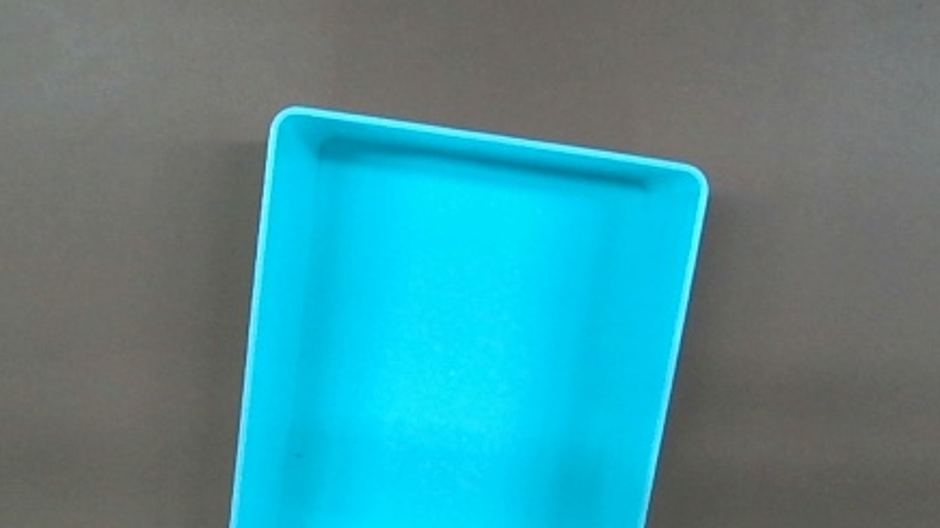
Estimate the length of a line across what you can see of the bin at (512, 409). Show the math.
Actual span ~ 24.3 cm
Edge pixels: (245, 374), (663, 430)
Apparent span = sqrt((663 - 245)**2 + (430 - 374)**2) = 422 px
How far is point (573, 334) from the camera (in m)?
0.559
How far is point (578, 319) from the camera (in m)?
0.558
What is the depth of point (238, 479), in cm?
48.2
